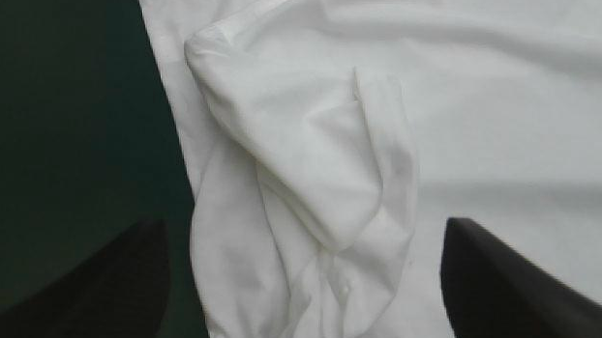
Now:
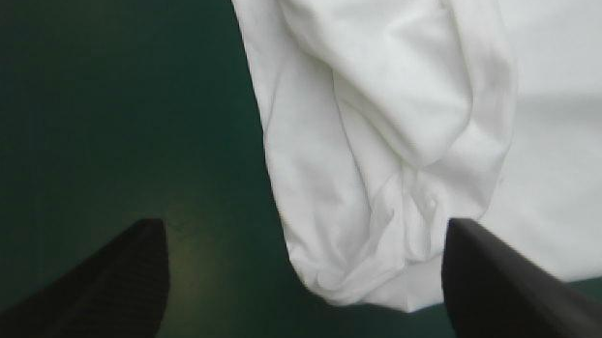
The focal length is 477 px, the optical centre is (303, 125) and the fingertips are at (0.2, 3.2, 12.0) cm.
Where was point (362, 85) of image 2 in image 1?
[280, 172]
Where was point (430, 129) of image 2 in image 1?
[344, 215]
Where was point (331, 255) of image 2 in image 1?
out of view
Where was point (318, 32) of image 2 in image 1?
[239, 121]
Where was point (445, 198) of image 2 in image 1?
[357, 283]
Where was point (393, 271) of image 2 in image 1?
out of view
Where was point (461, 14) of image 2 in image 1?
[369, 107]
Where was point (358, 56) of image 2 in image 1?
[276, 145]
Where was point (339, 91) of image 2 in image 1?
[261, 176]
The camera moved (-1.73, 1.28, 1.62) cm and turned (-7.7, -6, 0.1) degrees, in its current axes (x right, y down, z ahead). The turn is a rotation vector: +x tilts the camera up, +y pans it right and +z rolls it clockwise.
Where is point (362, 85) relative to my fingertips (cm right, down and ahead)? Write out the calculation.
Match in image 1: (280, 172)
Lens distortion: small
With the camera's turn undone = (280, 172) rotated by (7.7, 6, -0.1) degrees = (330, 108)
Disparity in x = 330 − 362 = -32 px
Pixels from centre = 330 − 303 = 27 px
Depth = (focal length × move right − pixels from centre × move ahead) / disparity = (477 × (-1.73) − 27 × 1.62) / (-32) = (-825.21 − 43.74) / (-32) = -868.95 / (-32) = 27.2 cm
Right of the camera = (x − centre x) × depth / focal length = (362 − 303) × 27.2 / 477 = 3.4 cm
Down from the camera = (y − centre y) × depth / focal length = (85 − 125) × 27.2 / 477 = -2.3 cm
Offset = (right, down, depth) − fingertips = (3.4, -2.3, 27.2) − (0.2, 3.2, 12.0) = (3.2, -5.5, 15.2) cm
Would closing now pinch that exact spot? no
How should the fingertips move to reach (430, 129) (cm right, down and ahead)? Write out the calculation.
Match in image 1: (344, 215)
Lens distortion: small
With the camera's turn undone = (344, 215) rotated by (7.7, 6, -0.1) degrees = (394, 151)
Disparity in x = 394 − 430 = -36 px
Pixels from centre = 394 − 303 = 91 px
Depth = (focal length × move right − pixels from centre × move ahead) / disparity = (477 × (-1.73) − 91 × 1.62) / (-36) = (-825.21 − 147.42) / (-36) = -972.63 / (-36) = 27.0 cm
Right of the camera = (x − centre x) × depth / focal length = (430 − 303) × 27.0 / 477 = 7.2 cm
Down from the camera = (y − centre y) × depth / focal length = (129 − 125) × 27.0 / 477 = 0.2 cm
Offset = (right, down, depth) − fingertips = (7.2, 0.2, 27.0) − (0.2, 3.2, 12.0) = (7.0, -3.0, 15.0) cm
Would closing now pinch that exact spot? no
